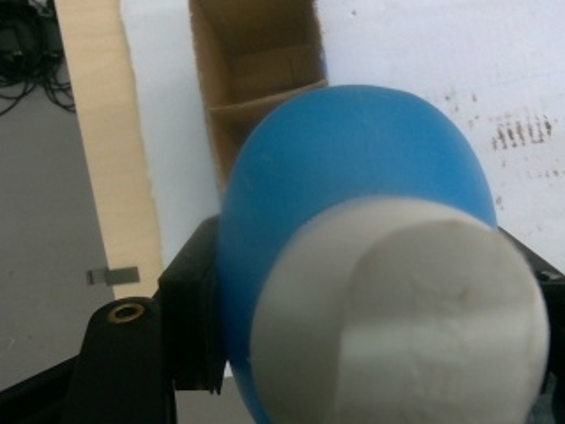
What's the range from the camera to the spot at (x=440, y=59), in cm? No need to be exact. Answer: 44 centimetres
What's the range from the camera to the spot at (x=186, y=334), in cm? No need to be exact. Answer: 8 centimetres
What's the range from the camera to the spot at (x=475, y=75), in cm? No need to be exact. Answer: 44 centimetres
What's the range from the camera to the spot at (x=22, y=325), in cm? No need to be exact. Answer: 125 centimetres
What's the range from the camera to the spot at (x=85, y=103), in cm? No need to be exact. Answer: 50 centimetres
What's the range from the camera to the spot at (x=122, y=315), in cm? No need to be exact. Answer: 7 centimetres
